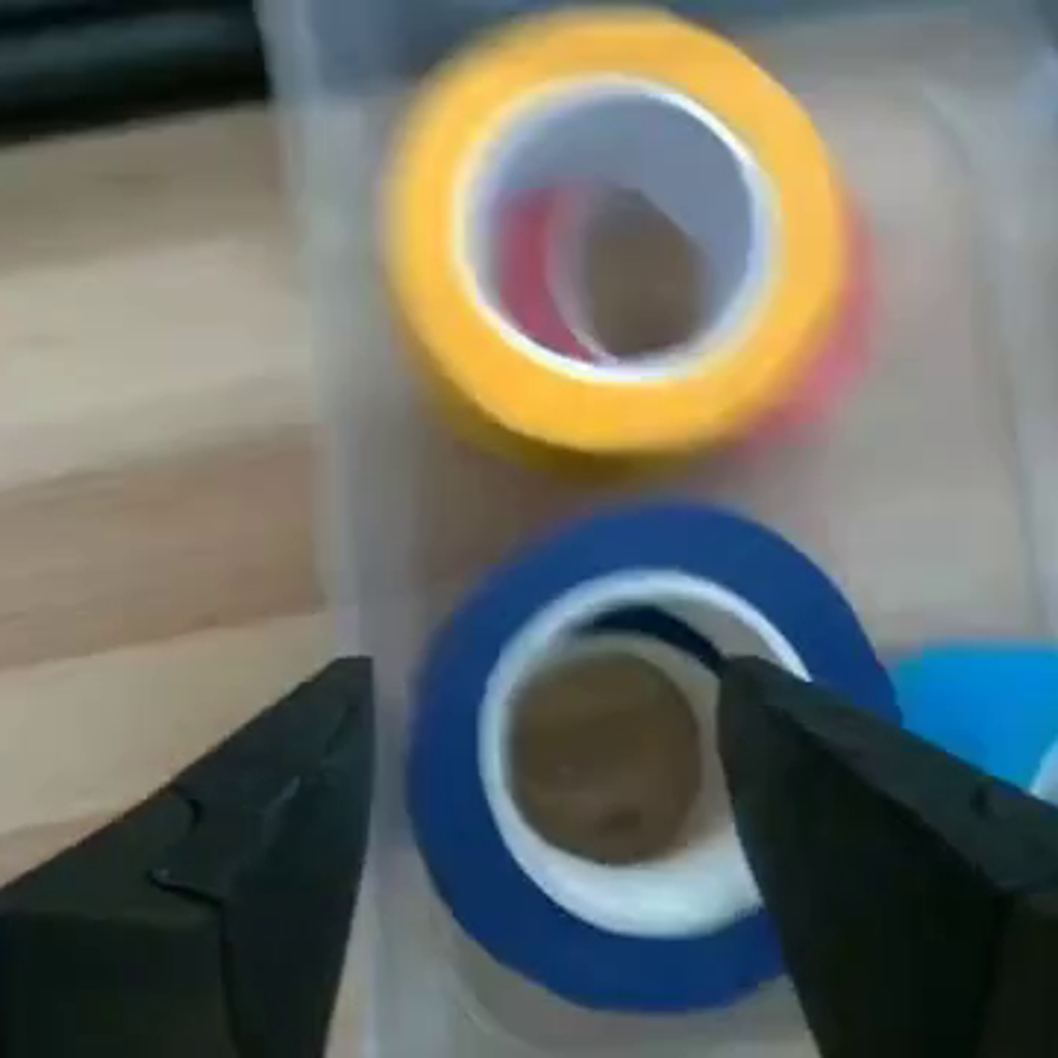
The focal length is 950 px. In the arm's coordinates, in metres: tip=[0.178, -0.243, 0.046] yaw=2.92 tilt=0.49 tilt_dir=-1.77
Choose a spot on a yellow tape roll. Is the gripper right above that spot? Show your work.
Yellow tape roll: pixel (606, 98)
Going straight down, the gripper lands at: (534, 679)
Offset right in the picture ≈ 0.007 m
Offset up in the picture ≈ 0.077 m
Picture right, in the arm's axes = (cos(yaw), sin(yaw)) = (cos(2.92), sin(2.92)) = (-0.976, 0.220)
Picture up, in the arm's axes = (-sin(yaw), cos(yaw)) = (-0.220, -0.976)
Move = offset right × picture right + offset up × picture up = 0.007 × (-0.976, 0.220) + 0.077 × (-0.220, -0.976) = (-0.024, -0.074) m
Goal = tip + move = (0.178, -0.243) + (-0.024, -0.074) = (0.154, -0.317) m
Distance to move = √((-0.024)² + (-0.074)²) = 0.078 m
Lined up (within 0.02 m)? 0.078 ≥ 0.02, so no
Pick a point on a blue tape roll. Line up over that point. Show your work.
Blue tape roll: pixel (671, 574)
Going straight down, the gripper lands at: (534, 679)
Offset right in the picture ≈ 0.016 m
Offset up in the picture ≈ 0.015 m
Picture right, in the arm's axes = (cos(yaw), sin(yaw)) = (cos(2.92), sin(2.92)) = (-0.976, 0.220)
Picture up, in the arm's axes = (-sin(yaw), cos(yaw)) = (-0.220, -0.976)
Move = offset right × picture right + offset up × picture up = 0.016 × (-0.976, 0.220) + 0.015 × (-0.220, -0.976) = (-0.019, -0.011) m
Goal = tip + move = (0.178, -0.243) + (-0.019, -0.011) = (0.159, -0.254) m
Distance to move = √((-0.019)² + (-0.011)²) = 0.022 m
Lined up before moving (within 0.02 m)? 0.022 ≥ 0.02, so no
